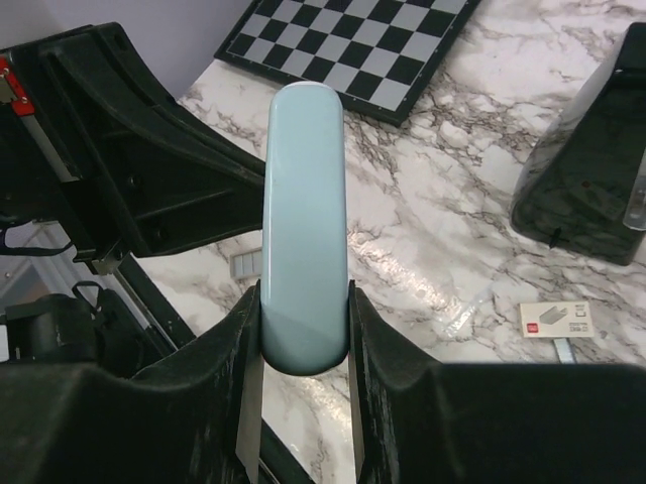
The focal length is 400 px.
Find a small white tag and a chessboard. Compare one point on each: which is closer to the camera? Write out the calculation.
Small white tag: at (546, 320), depth ≈ 34.1 cm
Chessboard: at (378, 50), depth ≈ 48.4 cm
Comparison: 34.1 < 48.4
Closer to the camera: small white tag
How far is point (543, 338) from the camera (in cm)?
35.1
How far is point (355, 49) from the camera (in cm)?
49.5
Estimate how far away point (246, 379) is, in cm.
10.4
